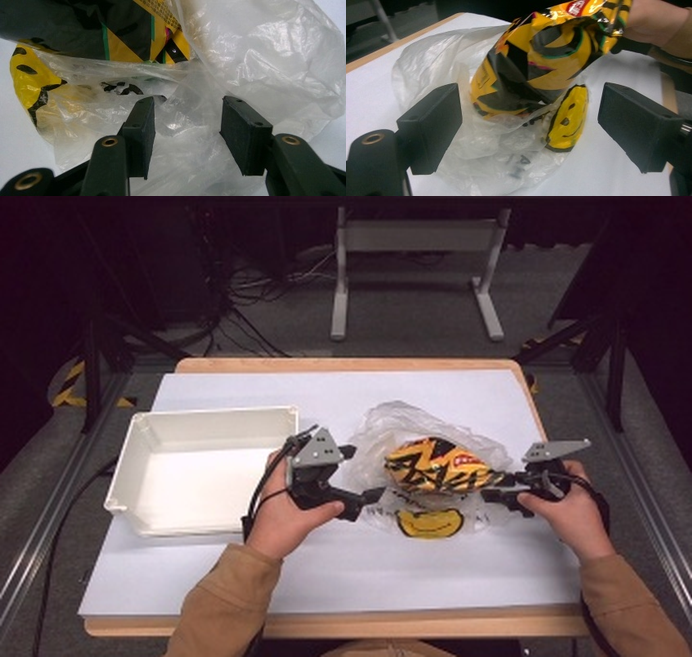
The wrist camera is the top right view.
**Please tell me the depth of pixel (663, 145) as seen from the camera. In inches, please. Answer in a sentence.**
In camera coordinates, pixel (663, 145) has a depth of 2.7 inches.

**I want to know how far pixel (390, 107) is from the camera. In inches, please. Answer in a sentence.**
Pixel (390, 107) sits 10.4 inches from the camera.

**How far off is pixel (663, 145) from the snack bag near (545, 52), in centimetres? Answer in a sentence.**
The distance separating the snack bag near (545, 52) and pixel (663, 145) is roughly 9.3 centimetres.

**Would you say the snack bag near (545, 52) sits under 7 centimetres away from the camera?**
No.

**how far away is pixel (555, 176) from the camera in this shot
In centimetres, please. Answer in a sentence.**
The z-distance from the camera to pixel (555, 176) is 20.4 centimetres.

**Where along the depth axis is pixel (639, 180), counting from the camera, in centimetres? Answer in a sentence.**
The range from the camera to pixel (639, 180) is 20.5 centimetres.

